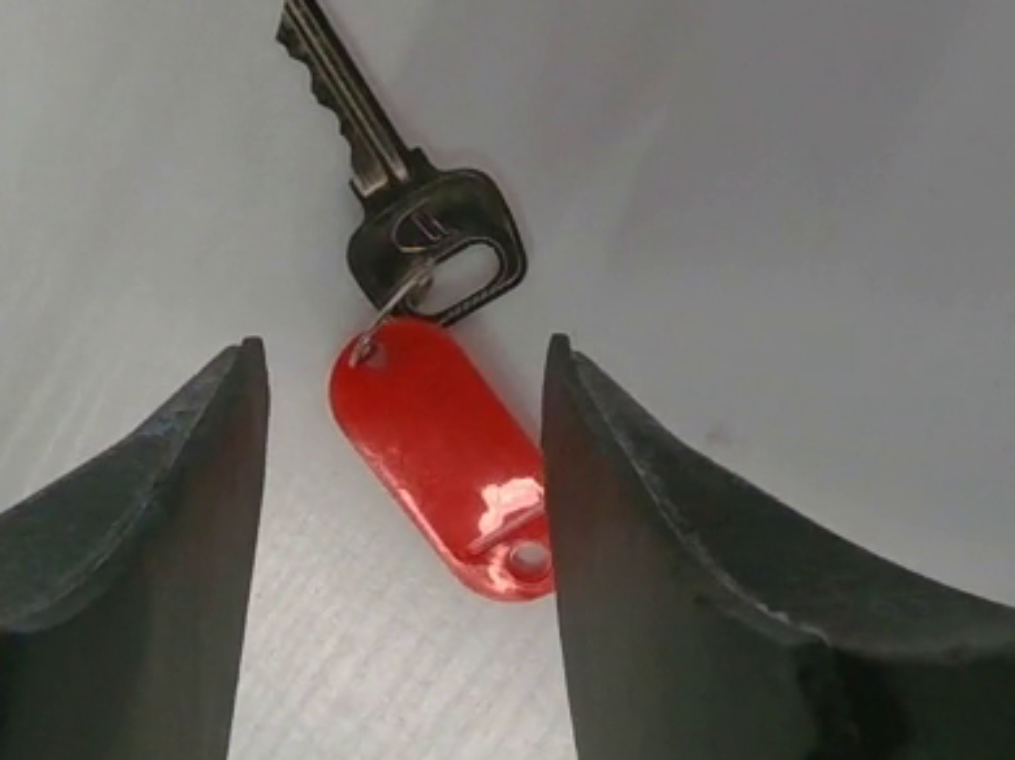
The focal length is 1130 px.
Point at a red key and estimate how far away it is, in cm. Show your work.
Position in the image: (454, 456)
Edge pixels: (401, 504), (515, 416)
Apparent size = sqrt((515 - 401)^2 + (504 - 416)^2) = 144 px
True size ≈ 2.2 cm
Depth = focal length * true size / apparent size = 1130 * 2.2 / 144 = 17.3 cm
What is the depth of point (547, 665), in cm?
17.6
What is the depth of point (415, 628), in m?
0.178
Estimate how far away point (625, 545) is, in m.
0.091
